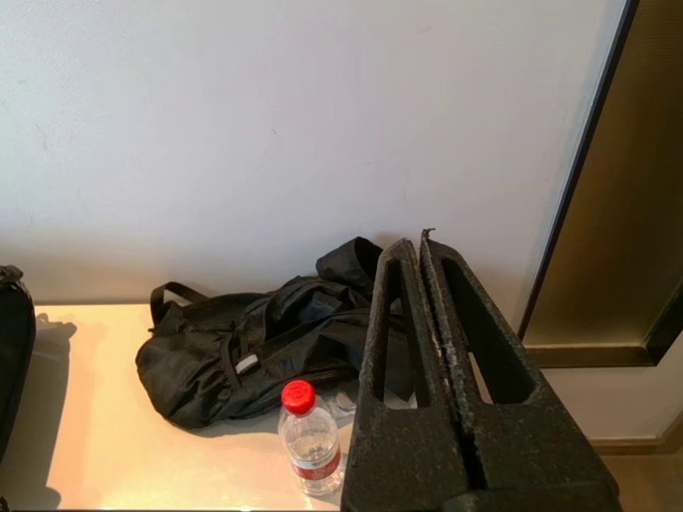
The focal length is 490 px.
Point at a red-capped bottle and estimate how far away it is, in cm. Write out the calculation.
Location: (310, 437)
Edge pixels: (286, 447), (338, 428)
Span in the image = √((338 − 286)² + (447 − 428)²) = 55 px
Real span ≈ 5.6 cm
Depth = focal length × real span ÷ span in the image = 490 × 5.6 ÷ 55 = 49.9 cm
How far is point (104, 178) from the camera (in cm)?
65.1
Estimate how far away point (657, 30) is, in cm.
49.9
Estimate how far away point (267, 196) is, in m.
0.67
